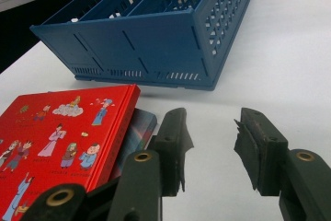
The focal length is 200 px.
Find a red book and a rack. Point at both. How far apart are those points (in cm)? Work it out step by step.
Red book: pixel (56, 134), depth ~ 19.5 cm
Rack: pixel (152, 42), depth ~ 20.9 cm
Offset across the image ~ 13.2 cm
Depth offset = 20.9 - 19.5 = 1.4 cm
Total distance = sqrt(offset across the image**2 + depth offset**2) = sqrt(13.2**2 + 1.4**2) = 13.3 cm
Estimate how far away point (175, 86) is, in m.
0.256
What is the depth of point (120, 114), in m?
0.191
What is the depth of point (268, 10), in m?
0.314
